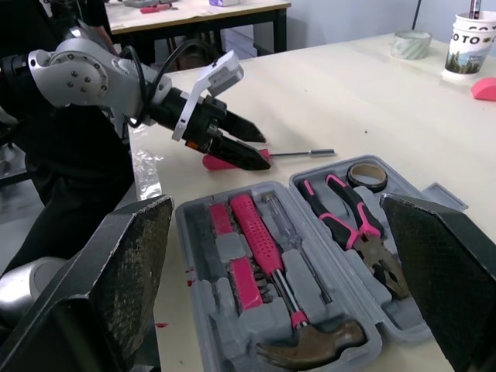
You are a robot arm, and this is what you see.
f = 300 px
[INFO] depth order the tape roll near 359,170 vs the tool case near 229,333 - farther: the tape roll
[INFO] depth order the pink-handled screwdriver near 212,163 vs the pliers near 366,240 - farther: the pink-handled screwdriver
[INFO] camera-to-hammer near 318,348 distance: 204 mm
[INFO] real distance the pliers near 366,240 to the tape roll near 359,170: 104 mm
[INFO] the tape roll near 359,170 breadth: 43 mm
